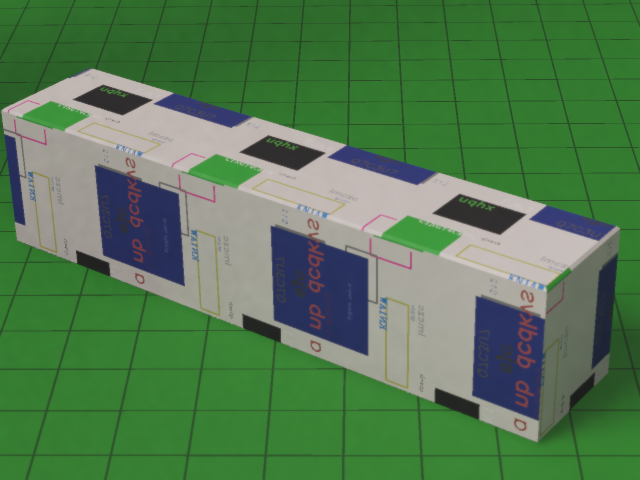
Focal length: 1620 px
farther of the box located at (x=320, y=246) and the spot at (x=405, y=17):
the spot at (x=405, y=17)
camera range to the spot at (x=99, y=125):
480 mm
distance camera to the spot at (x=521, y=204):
433 mm
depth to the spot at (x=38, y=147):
489 mm
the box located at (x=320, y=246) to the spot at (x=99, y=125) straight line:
87 mm
